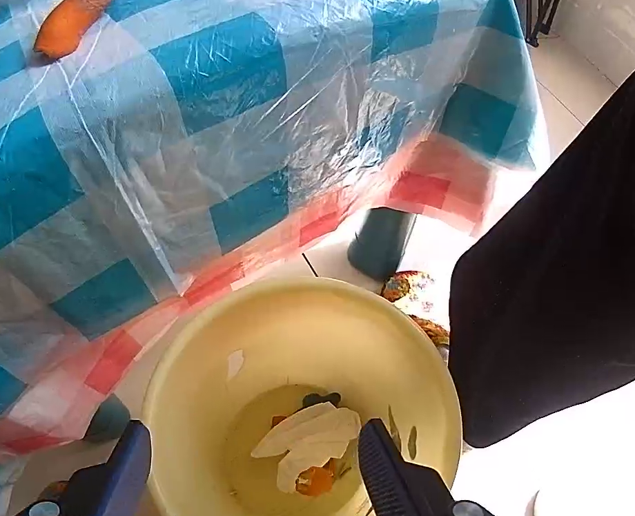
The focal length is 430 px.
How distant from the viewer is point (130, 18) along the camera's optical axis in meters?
0.19

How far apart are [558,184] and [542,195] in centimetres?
2.0

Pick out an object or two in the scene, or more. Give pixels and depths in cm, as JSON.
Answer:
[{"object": "bin", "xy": [421, 349], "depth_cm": 29.1}]

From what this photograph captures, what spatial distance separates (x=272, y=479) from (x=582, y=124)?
40.23 inches

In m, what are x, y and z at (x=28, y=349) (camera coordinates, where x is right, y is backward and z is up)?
(-0.178, -0.215, -0.052)

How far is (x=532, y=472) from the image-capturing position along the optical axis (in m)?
0.48

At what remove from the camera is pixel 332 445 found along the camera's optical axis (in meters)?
0.45

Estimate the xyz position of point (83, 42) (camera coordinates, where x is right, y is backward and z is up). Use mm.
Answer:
(-117, -181, 121)

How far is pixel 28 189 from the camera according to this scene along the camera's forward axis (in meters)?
0.15

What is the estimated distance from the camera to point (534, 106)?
11.93 inches

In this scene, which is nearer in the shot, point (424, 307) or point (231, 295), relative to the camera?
point (231, 295)

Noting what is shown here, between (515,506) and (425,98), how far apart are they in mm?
505

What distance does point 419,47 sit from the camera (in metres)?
0.24

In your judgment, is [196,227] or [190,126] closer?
[190,126]

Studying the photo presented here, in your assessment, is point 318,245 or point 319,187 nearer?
point 319,187

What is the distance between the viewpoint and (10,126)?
0.14 metres

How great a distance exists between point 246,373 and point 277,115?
276 mm

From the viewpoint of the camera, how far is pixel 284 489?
17.13 inches
